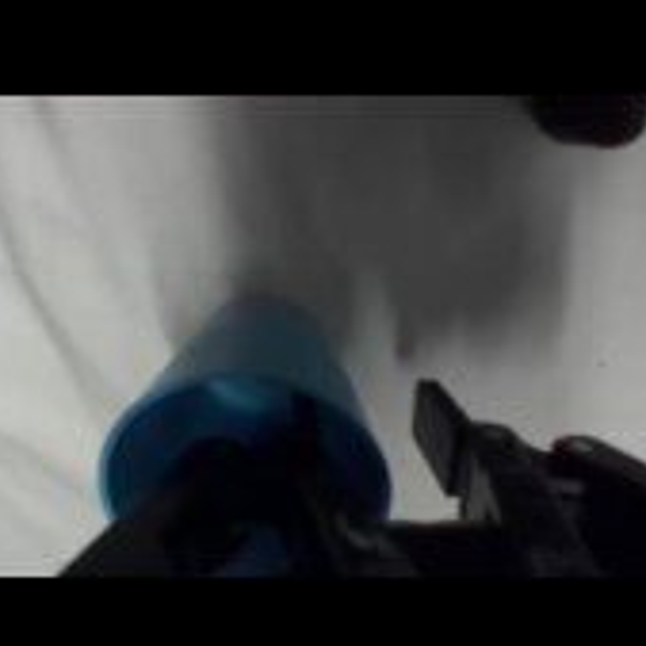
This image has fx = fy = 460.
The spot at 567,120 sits 5.9in from the camera.
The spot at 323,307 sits 7.4in from the camera.
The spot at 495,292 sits 7.4in from the camera.
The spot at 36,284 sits 7.2in from the camera.
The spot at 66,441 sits 8.3in from the camera.
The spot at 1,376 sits 7.8in from the camera.
